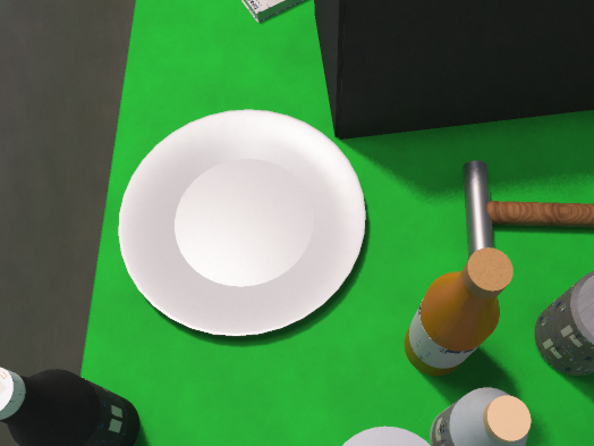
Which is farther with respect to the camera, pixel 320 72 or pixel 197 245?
pixel 320 72

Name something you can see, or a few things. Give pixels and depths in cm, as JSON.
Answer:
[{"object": "bottle", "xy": [481, 430], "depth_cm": 45.0}, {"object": "plate", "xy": [242, 223], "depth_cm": 67.9}]

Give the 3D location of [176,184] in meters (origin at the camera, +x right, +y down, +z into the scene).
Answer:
(-0.131, -0.042, 0.696)

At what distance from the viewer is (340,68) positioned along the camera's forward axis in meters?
0.60

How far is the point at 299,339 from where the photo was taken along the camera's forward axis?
0.63 metres

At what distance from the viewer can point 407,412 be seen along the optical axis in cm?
59.9

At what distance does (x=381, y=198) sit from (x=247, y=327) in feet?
0.66

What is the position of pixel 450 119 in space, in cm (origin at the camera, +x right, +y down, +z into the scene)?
(17.3, -11.7, 70.6)

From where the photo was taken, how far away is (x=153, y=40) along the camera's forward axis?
78.4 cm

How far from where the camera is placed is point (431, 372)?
1.968 feet

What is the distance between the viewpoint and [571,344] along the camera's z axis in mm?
542

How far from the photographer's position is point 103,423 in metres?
0.51

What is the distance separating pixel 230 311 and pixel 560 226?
35.5 cm

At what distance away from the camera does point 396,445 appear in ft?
1.78

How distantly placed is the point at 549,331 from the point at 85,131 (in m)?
0.79

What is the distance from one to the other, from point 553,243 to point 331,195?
0.24 m
